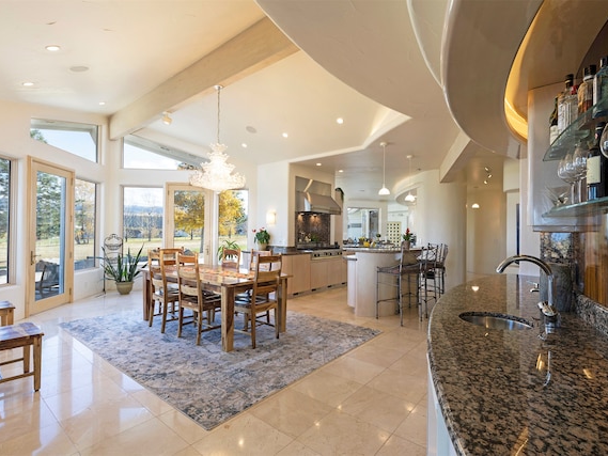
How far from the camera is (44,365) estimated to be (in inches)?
130

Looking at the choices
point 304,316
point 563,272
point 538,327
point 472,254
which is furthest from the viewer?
point 472,254

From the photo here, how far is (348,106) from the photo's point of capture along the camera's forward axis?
16.3ft

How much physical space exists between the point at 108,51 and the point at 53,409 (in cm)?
366

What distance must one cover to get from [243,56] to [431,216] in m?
5.76

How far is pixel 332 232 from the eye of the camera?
8538 mm

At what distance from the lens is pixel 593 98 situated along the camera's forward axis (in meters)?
1.15

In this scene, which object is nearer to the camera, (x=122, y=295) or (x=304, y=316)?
(x=304, y=316)

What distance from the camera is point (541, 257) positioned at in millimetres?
2216

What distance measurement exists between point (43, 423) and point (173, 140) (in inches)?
258

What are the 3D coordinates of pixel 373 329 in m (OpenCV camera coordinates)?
(0.98, 1.43, 4.56)

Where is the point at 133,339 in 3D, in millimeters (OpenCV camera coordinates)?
(-2148, 1396, 4082)

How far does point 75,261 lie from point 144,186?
2106 mm

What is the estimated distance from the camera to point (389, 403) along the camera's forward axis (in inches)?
103

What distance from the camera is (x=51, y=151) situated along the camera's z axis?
18.1 ft

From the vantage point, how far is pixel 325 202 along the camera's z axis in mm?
7792

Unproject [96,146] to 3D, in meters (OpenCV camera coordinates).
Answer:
(-4.36, -1.71, 6.83)

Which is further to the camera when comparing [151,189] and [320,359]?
[151,189]

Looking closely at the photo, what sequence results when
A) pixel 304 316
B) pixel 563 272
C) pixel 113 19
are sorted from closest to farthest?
pixel 563 272
pixel 113 19
pixel 304 316

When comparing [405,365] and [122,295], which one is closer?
[405,365]

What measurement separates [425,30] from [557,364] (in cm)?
163

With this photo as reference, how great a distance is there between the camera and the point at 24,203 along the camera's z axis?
4902mm

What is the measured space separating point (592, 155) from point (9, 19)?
4.34 m
